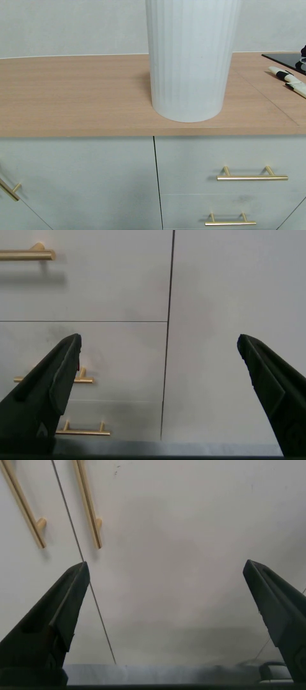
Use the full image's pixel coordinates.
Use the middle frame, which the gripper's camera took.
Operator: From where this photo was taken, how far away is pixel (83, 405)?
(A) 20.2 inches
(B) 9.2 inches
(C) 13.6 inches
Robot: A
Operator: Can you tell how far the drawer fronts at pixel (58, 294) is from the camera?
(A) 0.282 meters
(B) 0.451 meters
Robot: A
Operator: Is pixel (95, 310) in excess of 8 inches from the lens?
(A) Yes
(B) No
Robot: A
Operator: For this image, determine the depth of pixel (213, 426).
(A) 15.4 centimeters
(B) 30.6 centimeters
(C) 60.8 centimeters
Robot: C
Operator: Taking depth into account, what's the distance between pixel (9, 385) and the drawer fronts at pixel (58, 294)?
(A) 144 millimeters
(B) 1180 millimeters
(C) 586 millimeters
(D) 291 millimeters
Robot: D
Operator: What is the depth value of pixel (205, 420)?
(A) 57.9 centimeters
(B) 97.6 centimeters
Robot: A
